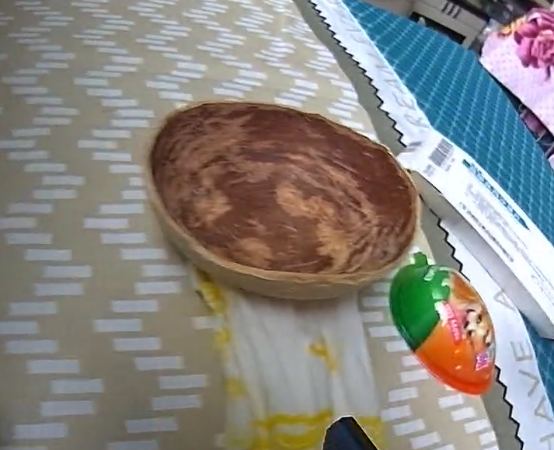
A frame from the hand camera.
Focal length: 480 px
How far does the spot at pixel 92,329 lie from the point of view of this shot?
Relative to the camera, the spot at pixel 92,329 sits at a depth of 14.5 cm.
Work out how far the folded yellow-white napkin @ 297,388 is from the camera's viewpoint.
The folded yellow-white napkin @ 297,388 sits 14.4 cm from the camera.
Measure the bed @ 29,225 to the spot at pixel 308,310, straight line.
Measured point to point, the bed @ 29,225 and the spot at pixel 308,310 are 10.4 cm apart.
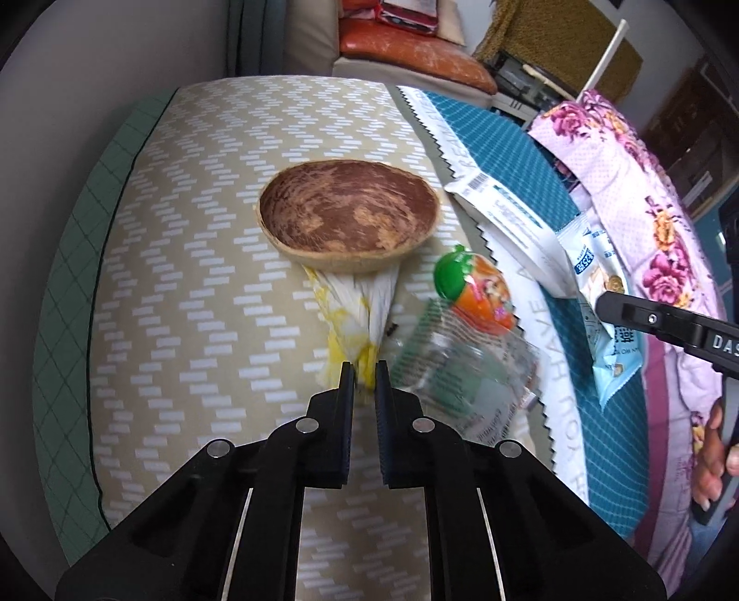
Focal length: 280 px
How far does the yellow-and-white plastic wrapper @ 365,301 lie from the point of view of this shot?
Relative to the camera, the yellow-and-white plastic wrapper @ 365,301 sits at a depth of 14.4 cm.
Work out how far the orange-cushioned seat @ 416,60 is from the camera's viewpoint.
The orange-cushioned seat @ 416,60 sits 70.2 cm from the camera.
Measure the brown coconut-shell bowl @ 349,208 to the orange-cushioned seat @ 416,60, straight line.
Measured point to point, the brown coconut-shell bowl @ 349,208 and the orange-cushioned seat @ 416,60 are 93.9 cm apart.
